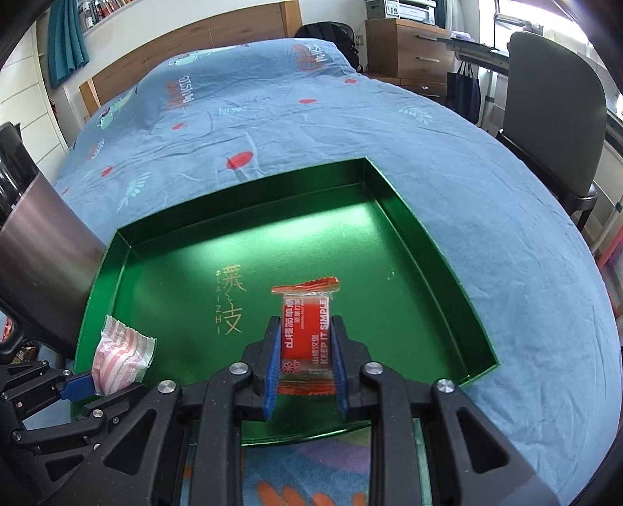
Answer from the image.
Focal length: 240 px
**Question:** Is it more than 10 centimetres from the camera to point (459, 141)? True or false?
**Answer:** true

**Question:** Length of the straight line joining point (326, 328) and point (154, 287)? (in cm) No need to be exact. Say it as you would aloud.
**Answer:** eighteen centimetres

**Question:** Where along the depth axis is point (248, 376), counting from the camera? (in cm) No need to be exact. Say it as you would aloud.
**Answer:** seven centimetres

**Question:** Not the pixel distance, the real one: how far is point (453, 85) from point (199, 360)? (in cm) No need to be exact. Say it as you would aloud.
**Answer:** one hundred fifty-nine centimetres

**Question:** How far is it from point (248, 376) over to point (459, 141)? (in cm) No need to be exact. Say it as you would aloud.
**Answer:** forty-one centimetres

